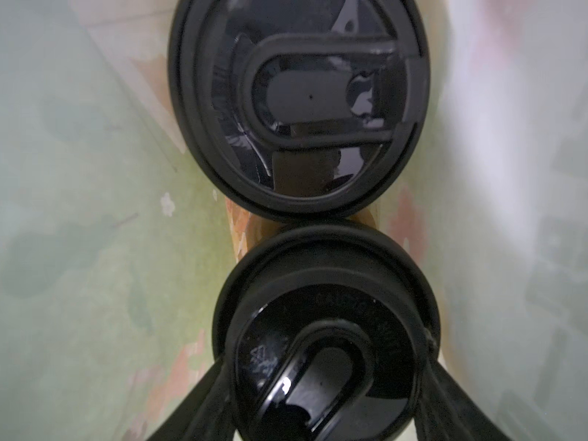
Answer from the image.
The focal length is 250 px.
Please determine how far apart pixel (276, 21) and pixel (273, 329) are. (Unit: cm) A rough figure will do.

9 centimetres or so.

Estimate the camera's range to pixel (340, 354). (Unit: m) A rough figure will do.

0.08 metres.

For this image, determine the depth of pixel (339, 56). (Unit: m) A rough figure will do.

It's about 0.07 metres away.

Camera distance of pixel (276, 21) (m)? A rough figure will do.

That's 0.07 metres.

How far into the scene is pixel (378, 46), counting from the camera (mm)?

The camera is 70 millimetres from pixel (378, 46).

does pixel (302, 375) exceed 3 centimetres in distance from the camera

yes

